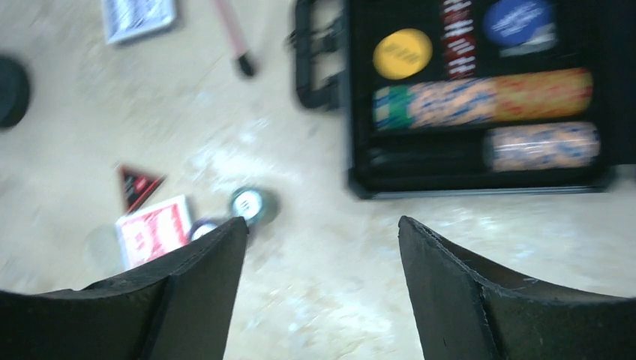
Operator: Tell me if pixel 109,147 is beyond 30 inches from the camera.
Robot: No.
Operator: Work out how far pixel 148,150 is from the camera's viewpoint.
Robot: 15 inches.
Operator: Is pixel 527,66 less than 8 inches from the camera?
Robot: No.
